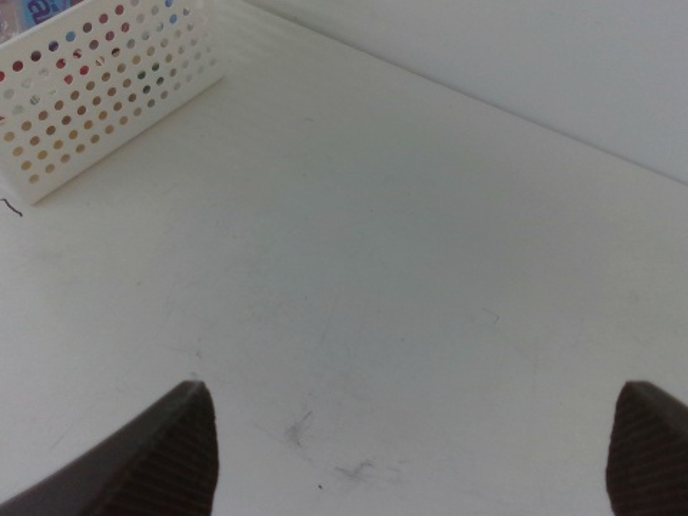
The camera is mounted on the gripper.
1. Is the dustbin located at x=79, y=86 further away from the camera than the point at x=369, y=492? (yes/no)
Yes
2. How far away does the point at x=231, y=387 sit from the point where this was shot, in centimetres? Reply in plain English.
The camera is separated from the point at x=231, y=387 by 46.2 centimetres.
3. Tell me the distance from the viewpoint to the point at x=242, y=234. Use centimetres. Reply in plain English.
From the lens, the point at x=242, y=234 is about 54.4 centimetres away.
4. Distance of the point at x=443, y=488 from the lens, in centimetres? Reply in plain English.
The z-distance from the camera to the point at x=443, y=488 is 41.6 centimetres.
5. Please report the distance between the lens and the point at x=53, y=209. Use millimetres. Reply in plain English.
Relative to the camera, the point at x=53, y=209 sits at a depth of 569 millimetres.
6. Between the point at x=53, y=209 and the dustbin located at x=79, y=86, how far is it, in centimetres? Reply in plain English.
The dustbin located at x=79, y=86 and the point at x=53, y=209 sit about 10.7 centimetres from each other.
